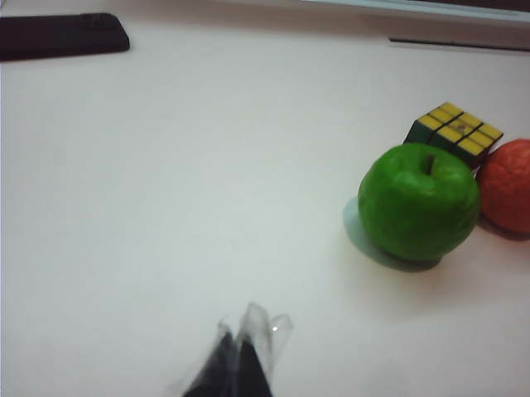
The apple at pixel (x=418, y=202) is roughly 7.6 cm across.
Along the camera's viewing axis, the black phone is 39.5 cm out.
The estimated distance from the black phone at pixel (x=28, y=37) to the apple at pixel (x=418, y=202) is 42.0 cm.
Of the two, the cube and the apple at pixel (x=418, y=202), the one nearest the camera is the apple.
